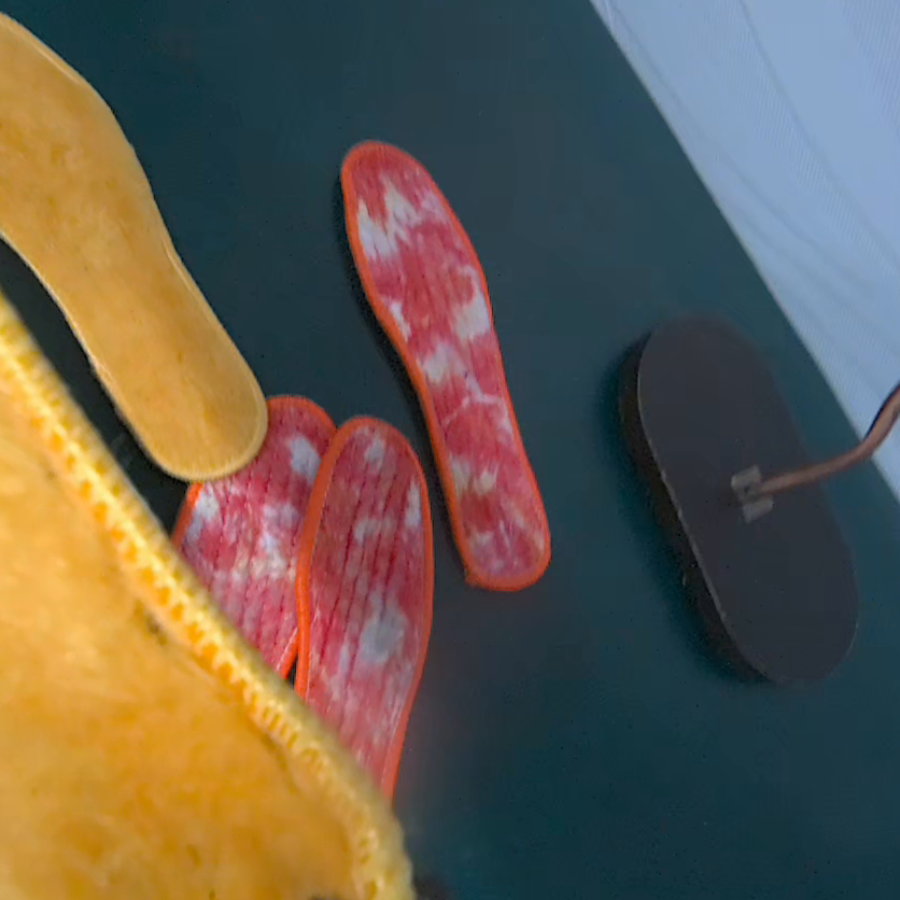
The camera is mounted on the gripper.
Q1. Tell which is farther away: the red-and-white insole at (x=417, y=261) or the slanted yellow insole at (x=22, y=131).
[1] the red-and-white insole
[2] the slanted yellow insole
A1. 1

